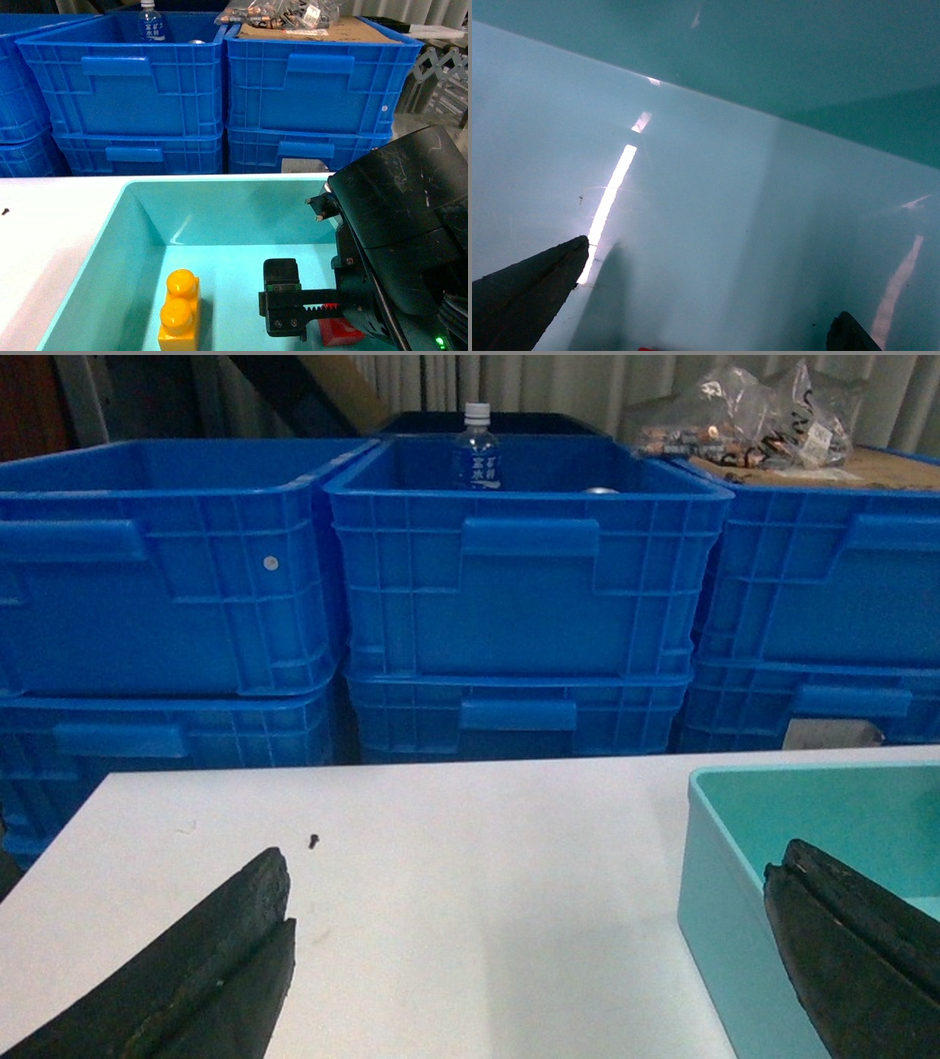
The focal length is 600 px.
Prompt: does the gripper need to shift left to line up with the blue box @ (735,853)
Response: no

